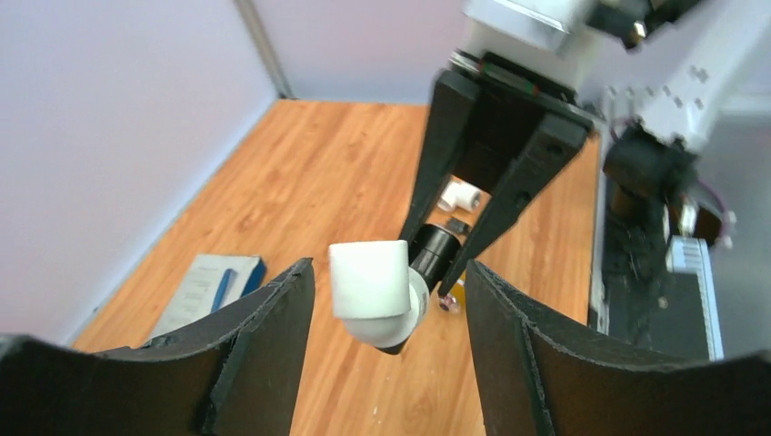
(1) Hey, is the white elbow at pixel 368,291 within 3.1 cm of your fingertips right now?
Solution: yes
